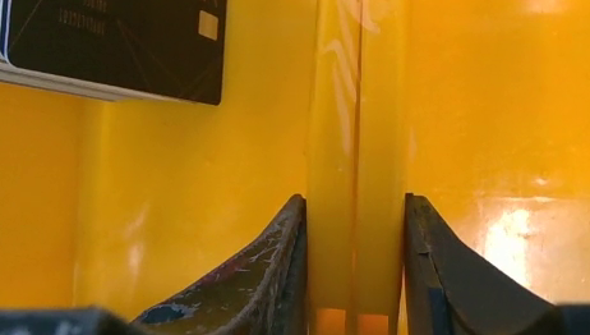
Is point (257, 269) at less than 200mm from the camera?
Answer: Yes
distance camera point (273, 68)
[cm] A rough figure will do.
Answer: 21cm
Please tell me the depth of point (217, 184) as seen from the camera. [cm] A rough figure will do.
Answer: 21cm
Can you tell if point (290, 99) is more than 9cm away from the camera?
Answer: Yes
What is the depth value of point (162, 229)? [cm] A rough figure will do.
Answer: 21cm
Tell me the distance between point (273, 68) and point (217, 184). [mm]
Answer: 47mm
